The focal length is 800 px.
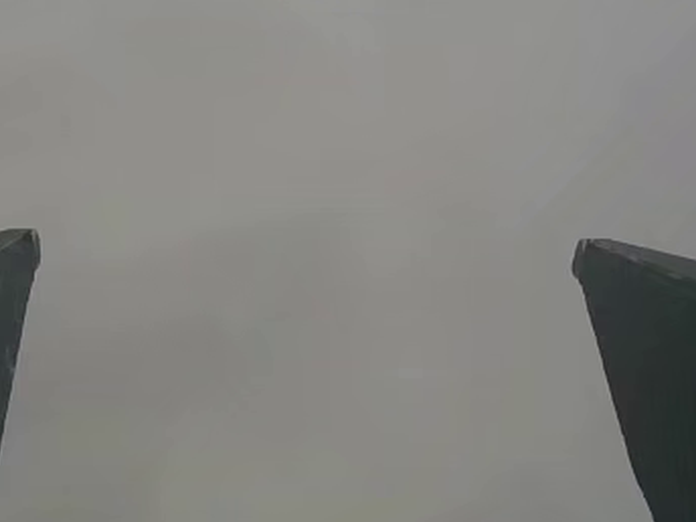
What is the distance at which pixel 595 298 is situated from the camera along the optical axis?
0.323 feet

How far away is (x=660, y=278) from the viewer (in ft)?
0.281

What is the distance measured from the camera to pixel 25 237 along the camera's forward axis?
0.307 ft

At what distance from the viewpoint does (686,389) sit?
0.081 metres
